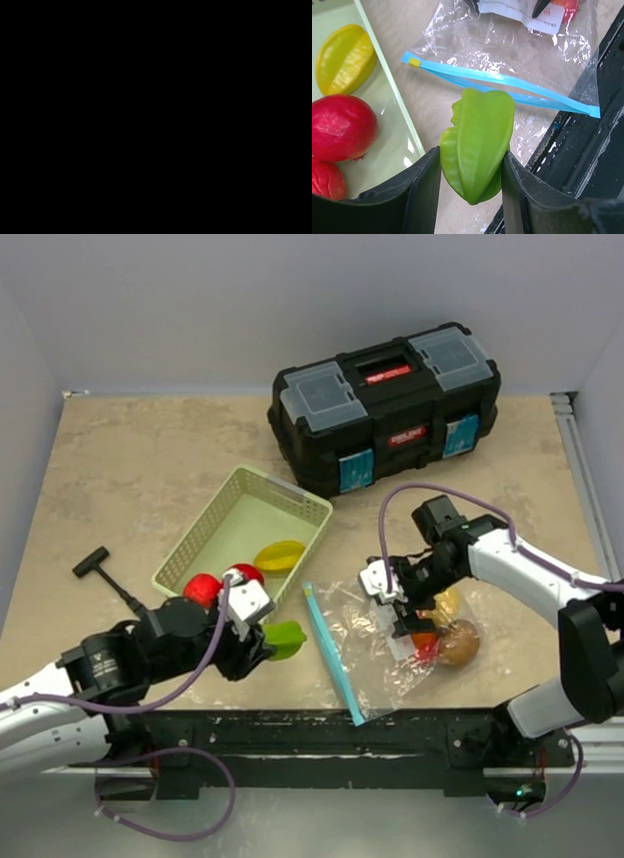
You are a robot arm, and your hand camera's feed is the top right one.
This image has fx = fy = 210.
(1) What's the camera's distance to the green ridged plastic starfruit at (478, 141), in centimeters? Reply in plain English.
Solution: Depth: 13.1 centimeters.
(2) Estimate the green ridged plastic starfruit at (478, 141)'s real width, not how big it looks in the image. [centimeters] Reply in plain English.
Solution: It's about 4.4 centimeters across.
